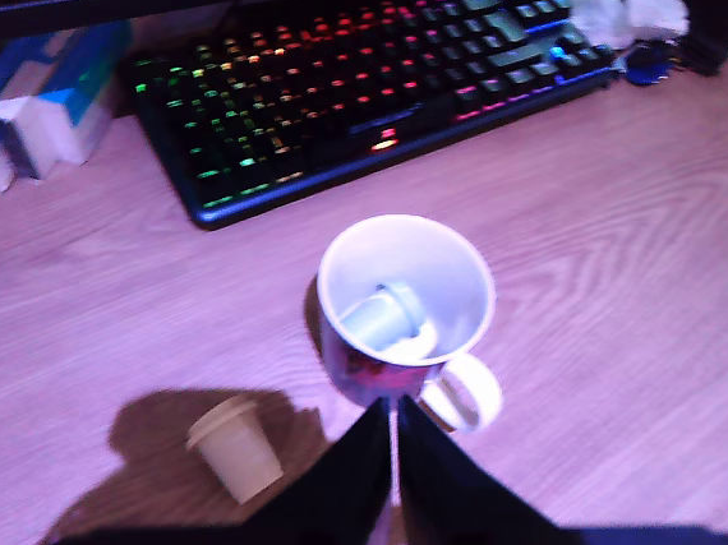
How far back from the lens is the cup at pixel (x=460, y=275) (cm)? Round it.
29 centimetres
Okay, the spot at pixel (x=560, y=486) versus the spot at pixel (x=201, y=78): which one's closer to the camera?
the spot at pixel (x=560, y=486)
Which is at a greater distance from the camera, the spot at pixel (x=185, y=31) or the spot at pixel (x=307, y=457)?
the spot at pixel (x=185, y=31)
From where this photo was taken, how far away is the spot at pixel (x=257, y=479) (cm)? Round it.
27 centimetres
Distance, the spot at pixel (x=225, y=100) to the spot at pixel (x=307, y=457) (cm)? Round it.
23 centimetres
